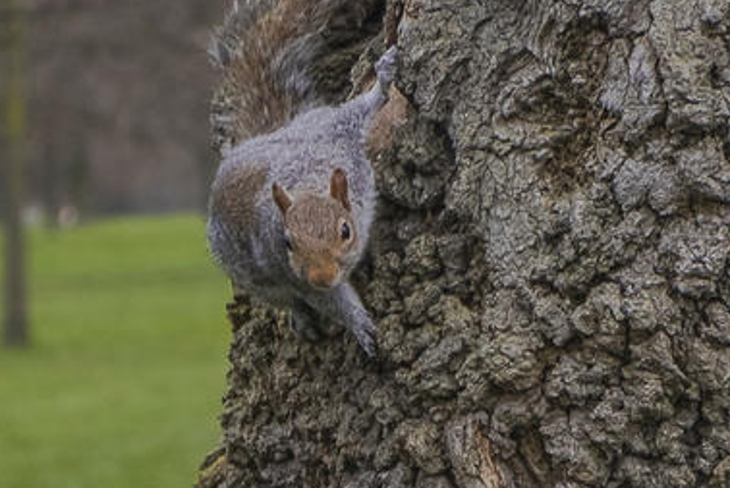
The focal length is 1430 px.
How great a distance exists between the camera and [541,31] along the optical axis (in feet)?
5.71

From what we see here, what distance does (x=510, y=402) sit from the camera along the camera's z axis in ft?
5.61

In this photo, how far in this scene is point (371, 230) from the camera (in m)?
1.99

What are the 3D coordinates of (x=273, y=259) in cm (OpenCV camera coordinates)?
(-14, 2, 222)

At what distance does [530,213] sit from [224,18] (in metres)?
1.02

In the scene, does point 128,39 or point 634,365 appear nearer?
point 634,365

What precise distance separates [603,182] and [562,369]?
23cm

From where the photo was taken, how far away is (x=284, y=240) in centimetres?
215

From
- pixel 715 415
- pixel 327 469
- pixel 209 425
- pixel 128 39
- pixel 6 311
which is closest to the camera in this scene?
pixel 715 415

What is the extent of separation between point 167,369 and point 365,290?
12703 millimetres

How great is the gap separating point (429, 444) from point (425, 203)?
1.07ft

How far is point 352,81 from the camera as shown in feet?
7.06

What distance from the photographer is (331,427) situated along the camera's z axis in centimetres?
195

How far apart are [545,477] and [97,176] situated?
4339cm

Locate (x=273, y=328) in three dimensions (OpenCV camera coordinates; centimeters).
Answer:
(-14, 13, 216)

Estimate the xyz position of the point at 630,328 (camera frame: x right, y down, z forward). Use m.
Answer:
(0.31, 0.10, 1.64)

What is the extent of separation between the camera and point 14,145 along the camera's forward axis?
1642 cm

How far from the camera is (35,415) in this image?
11892 mm

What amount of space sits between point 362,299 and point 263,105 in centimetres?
67

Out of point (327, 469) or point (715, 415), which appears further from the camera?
point (327, 469)

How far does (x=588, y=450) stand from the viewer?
1668mm

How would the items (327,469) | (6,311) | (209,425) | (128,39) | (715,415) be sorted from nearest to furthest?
(715,415) < (327,469) < (209,425) < (128,39) < (6,311)

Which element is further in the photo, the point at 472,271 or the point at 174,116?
the point at 174,116
